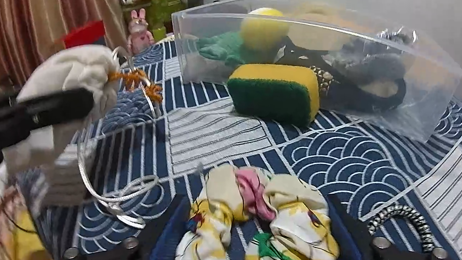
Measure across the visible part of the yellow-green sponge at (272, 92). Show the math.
Actual size ≈ 4.1 cm
Opposite edges: (271, 119), (275, 64)
Size in pixels = √((275 − 271)² + (119 − 64)²) = 55 px
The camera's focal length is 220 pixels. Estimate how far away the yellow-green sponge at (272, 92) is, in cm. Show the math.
Depth = focal length × actual size / size in pixels = 220 × 4.1 / 55 = 16.4 cm
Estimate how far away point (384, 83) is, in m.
0.137
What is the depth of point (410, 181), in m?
0.121
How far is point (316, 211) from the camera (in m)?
0.095
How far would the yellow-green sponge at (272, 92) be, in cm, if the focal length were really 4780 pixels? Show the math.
Depth = focal length × actual size / size in pixels = 4780 × 4.1 / 55 = 356.3 cm
